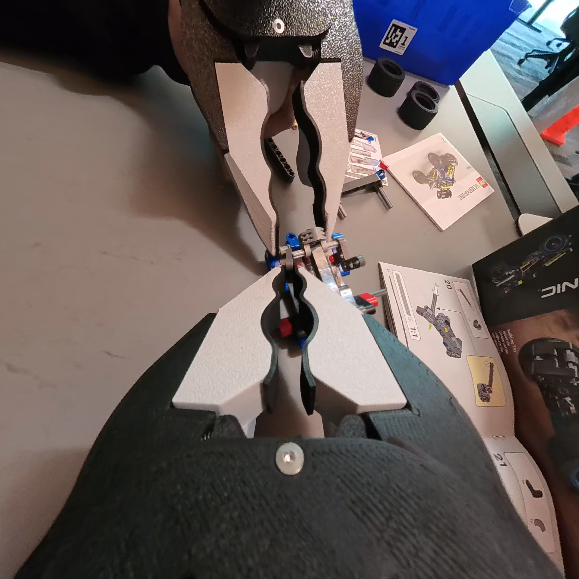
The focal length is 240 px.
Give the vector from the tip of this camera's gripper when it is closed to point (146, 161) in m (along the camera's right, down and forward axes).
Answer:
(-0.110, -0.084, 0.034)

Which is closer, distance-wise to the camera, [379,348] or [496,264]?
[379,348]

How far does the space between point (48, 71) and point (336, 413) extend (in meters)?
0.311

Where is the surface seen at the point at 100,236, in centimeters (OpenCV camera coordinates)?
(-12.1, -3.4, 15.6)

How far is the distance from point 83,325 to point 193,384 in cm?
11.2

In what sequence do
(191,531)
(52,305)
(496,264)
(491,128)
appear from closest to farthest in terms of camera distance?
(191,531) < (52,305) < (496,264) < (491,128)

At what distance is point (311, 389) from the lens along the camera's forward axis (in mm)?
71

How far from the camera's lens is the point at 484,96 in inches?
16.84

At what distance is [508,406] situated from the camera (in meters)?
0.190

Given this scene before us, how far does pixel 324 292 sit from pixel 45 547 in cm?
9.8

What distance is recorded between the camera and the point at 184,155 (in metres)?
0.199

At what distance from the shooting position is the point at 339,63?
0.449 ft

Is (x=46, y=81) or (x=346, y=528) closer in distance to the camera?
(x=346, y=528)

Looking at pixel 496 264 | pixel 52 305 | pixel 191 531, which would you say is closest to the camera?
pixel 191 531

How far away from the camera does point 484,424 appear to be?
7.15 inches

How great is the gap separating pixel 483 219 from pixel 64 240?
0.397 m

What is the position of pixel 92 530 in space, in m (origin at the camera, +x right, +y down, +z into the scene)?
(-0.033, 0.040, 0.041)

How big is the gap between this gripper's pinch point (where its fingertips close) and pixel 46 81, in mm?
238

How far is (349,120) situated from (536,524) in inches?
11.08

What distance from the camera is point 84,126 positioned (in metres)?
0.181

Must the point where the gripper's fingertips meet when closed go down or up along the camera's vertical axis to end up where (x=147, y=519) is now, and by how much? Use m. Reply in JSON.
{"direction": "down", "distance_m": 0.054}

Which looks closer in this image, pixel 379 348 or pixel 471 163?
pixel 379 348

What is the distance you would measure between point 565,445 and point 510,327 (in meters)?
0.082

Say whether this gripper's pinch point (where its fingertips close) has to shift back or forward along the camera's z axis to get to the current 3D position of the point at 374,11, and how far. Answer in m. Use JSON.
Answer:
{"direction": "forward", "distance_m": 0.153}

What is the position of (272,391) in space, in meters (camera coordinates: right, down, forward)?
(-0.010, 0.062, 0.149)

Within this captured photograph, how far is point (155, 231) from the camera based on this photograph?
0.168 meters

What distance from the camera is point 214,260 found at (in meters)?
0.173
